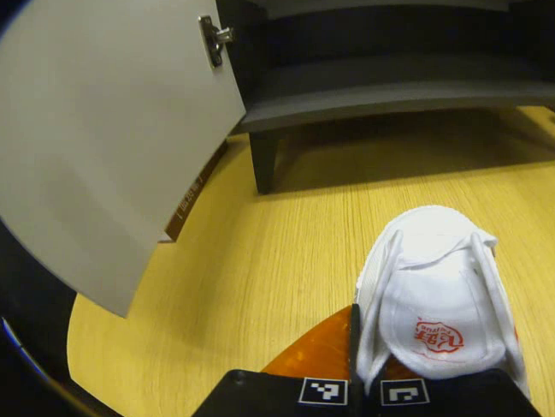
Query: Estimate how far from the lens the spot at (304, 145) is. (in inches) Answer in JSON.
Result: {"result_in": 17.7}
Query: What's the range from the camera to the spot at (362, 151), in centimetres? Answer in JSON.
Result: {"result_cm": 38.6}
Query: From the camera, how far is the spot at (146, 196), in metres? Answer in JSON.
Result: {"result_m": 0.172}
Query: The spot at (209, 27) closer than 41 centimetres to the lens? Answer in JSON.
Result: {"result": true}
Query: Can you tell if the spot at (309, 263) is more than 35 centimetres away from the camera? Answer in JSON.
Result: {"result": false}
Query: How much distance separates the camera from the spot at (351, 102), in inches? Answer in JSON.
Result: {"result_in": 9.9}
